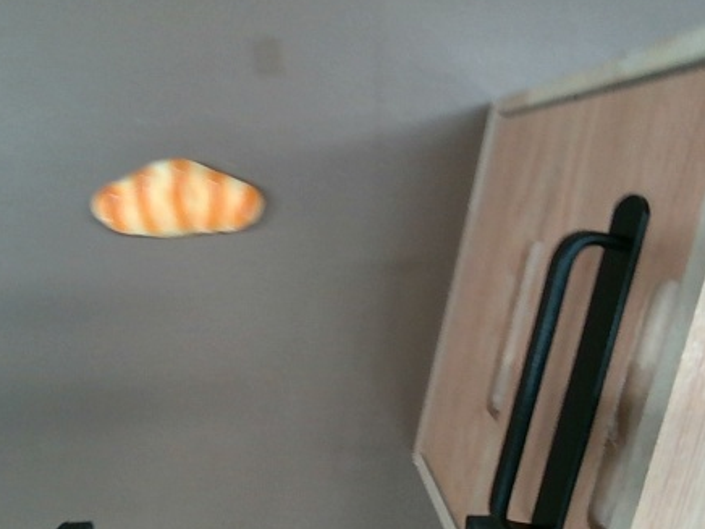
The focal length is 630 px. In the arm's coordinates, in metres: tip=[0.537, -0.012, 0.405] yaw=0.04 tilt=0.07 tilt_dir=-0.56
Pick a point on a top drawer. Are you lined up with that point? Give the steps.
Top drawer: at (561, 371)
Spot straight below the gripper: (278, 265)
Error right in the image ~ 0.158 m
Error up in the image ~ -0.027 m
Image right, in the arm's axes = (cos(yaw), sin(yaw)) = (cos(0.04), sin(0.04)) = (0.999, 0.040)
Image up, in the arm's axes = (-sin(yaw), cos(yaw)) = (-0.040, 0.999)
Move = error right * image right + error up * image up = 0.158 * (0.999, 0.040) + (-0.027) * (-0.040, 0.999) = (0.159, -0.021) m
New position = tip + move = (0.537, -0.012) + (0.159, -0.021) = (0.696, -0.033) m
Length of the move = sqrt(0.159**2 + (-0.021)**2) = 0.160 m
Lined up (within 0.02 m)? 0.160 >= 0.02, so no
